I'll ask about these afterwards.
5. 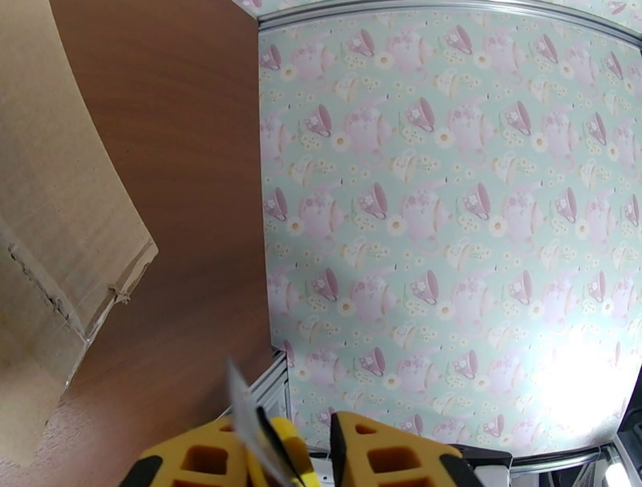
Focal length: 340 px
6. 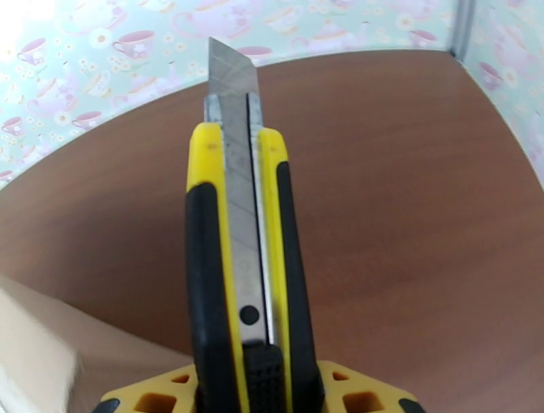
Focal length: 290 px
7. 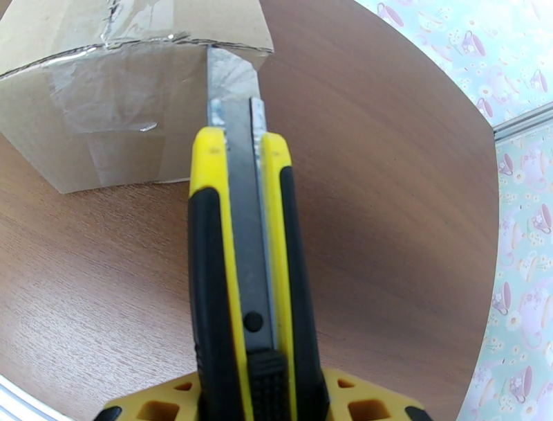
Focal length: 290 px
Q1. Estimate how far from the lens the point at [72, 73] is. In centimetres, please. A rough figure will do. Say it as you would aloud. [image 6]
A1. thirty-four centimetres

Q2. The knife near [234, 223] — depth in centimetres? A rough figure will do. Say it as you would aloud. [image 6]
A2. eight centimetres

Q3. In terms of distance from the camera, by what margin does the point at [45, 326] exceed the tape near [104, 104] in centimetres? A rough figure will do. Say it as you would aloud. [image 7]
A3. seven centimetres

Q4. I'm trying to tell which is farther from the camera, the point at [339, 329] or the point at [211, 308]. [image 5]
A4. the point at [339, 329]

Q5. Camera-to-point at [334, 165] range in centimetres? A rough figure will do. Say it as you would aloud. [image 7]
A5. twenty-nine centimetres

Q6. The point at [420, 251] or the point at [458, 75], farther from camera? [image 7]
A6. the point at [458, 75]

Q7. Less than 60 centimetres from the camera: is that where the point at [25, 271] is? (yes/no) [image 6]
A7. yes

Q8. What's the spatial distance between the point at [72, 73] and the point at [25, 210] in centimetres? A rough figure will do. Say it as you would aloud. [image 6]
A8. twenty-six centimetres

